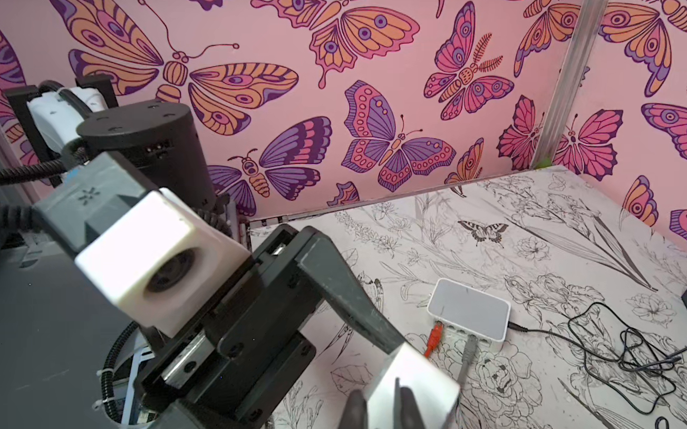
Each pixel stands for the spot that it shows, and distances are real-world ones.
How far would I have to move to get from pixel 137,360 to pixel 338,235 in a straight line? No need to be exact.
317 mm.
What's the depth to pixel 146,372? No need to be exact.
174 mm.
Along the viewing direction, how far away is pixel 432,321? No need to be exact.
484 mm.
Is it the case that pixel 338,235 is closer to the camera than pixel 464,155?
Yes.
what is distance of pixel 397,114 to the camera
No need to be exact.
685 mm.
Assess if pixel 658,127 is at a larger distance from the camera than pixel 137,360.
Yes.
Give me the direct distance from pixel 432,321 to pixel 464,155. No need to be exact.
434 mm.
